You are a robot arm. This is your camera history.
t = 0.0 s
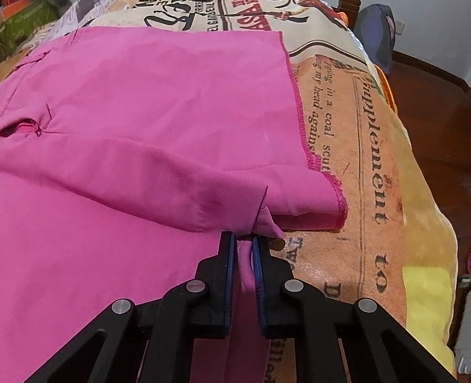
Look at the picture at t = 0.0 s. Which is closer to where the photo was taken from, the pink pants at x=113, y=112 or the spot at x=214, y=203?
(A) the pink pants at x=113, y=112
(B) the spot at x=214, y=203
(B)
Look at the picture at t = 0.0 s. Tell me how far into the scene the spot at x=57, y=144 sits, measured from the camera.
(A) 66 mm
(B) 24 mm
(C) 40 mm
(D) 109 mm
(D)
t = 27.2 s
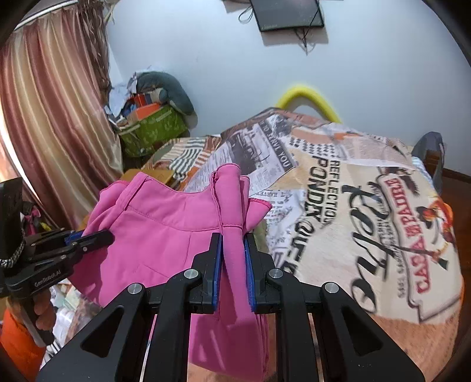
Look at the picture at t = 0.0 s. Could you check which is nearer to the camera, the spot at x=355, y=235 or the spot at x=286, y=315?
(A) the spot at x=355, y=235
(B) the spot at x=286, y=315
(B)
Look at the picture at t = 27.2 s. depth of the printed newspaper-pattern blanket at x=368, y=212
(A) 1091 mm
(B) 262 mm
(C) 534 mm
(B)
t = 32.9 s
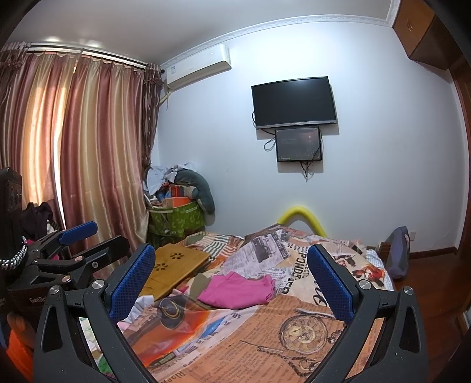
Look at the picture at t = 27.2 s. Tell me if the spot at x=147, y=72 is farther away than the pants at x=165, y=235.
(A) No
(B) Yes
(B)
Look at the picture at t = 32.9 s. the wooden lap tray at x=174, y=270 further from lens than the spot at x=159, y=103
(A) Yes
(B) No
(B)
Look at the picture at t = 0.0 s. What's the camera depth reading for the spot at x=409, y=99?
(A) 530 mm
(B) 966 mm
(B)
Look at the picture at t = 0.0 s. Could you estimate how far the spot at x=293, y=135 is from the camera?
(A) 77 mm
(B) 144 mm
(B)
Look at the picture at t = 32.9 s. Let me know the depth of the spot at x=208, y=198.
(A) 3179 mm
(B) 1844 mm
(B)
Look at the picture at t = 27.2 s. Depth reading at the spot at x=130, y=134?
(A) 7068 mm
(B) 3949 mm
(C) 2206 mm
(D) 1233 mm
(D)
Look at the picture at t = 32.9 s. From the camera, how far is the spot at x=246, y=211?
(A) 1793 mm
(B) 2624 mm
(A)
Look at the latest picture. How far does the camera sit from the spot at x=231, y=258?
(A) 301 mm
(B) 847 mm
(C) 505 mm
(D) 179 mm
(B)
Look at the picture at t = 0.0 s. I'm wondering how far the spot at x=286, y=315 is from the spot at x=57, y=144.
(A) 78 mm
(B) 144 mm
(B)
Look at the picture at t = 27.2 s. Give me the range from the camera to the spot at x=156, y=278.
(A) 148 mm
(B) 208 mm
(A)
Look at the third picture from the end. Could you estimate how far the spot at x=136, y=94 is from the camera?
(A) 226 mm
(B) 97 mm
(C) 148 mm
(C)
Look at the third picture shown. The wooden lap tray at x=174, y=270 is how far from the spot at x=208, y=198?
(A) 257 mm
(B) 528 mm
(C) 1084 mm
(C)
